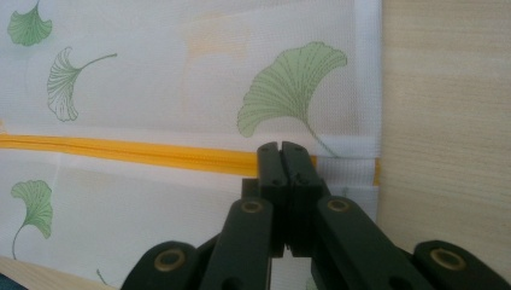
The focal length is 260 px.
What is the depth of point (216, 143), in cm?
13.8
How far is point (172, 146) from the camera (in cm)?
15.4
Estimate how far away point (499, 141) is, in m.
0.104
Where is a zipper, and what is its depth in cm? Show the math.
Pixel: (121, 151)
Opposite edges: (127, 161), (129, 142)
Size in pixels = √((129 − 127)² + (161 − 142)²) = 19 px
True size ≈ 1.2 cm
Distance from the camera = focal length × true size ÷ size in pixels = 260 × 1.2 ÷ 19 = 16.4 cm
